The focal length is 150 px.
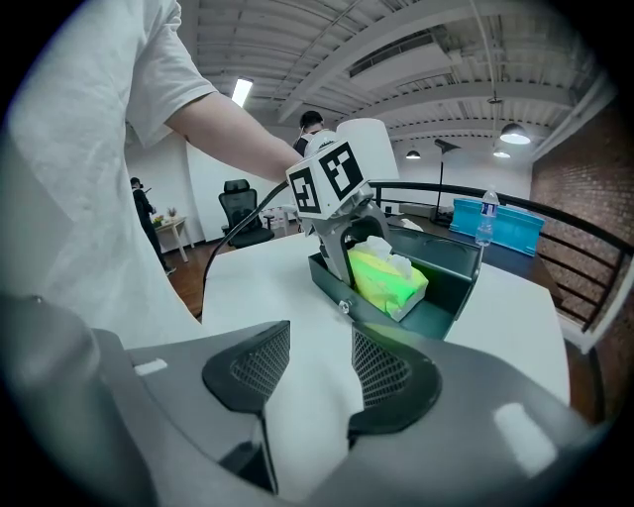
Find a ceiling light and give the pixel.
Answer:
(243, 92)

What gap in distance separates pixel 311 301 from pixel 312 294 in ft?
0.061

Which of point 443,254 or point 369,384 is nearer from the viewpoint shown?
point 369,384

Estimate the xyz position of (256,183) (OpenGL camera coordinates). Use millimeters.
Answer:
(-1581, 1724, -3415)

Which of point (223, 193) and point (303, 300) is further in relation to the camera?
point (223, 193)

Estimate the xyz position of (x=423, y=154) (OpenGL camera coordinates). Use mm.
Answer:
(3351, 3120, -3723)

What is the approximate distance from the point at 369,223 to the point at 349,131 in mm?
301

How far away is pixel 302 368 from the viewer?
0.151 m

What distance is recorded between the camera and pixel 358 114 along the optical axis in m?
3.312

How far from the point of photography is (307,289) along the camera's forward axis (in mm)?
288

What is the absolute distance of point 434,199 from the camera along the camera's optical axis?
3258 mm

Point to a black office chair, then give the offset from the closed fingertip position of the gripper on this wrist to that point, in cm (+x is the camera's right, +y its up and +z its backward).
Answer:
(236, 195), offset (-108.5, 80.1, -165.8)

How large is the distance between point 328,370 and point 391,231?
1.059ft

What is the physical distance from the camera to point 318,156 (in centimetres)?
13.3

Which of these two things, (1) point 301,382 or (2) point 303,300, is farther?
(2) point 303,300

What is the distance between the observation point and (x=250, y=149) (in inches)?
7.36

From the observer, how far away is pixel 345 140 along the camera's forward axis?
144 mm

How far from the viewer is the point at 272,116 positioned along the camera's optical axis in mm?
3022

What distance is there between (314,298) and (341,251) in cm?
11.5
